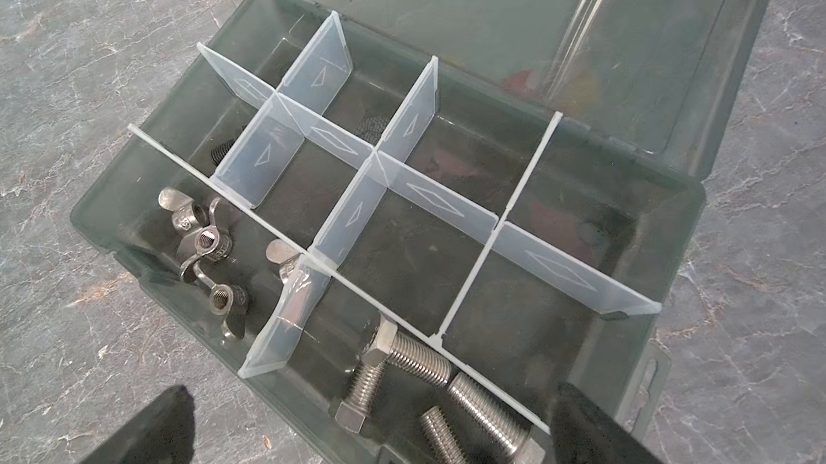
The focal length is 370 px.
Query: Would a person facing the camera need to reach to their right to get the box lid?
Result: no
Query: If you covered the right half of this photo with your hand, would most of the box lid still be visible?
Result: no
